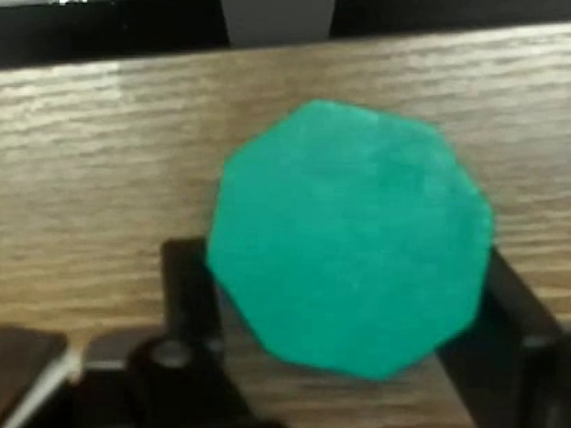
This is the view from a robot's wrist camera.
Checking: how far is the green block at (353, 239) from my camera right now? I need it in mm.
148mm
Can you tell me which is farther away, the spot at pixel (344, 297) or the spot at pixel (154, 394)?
the spot at pixel (344, 297)
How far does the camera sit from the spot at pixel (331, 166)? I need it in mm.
150mm
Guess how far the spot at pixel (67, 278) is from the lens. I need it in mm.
198mm
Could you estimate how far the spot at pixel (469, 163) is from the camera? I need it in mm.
201mm
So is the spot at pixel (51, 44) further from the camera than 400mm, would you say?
yep
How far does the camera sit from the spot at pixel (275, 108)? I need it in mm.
203mm
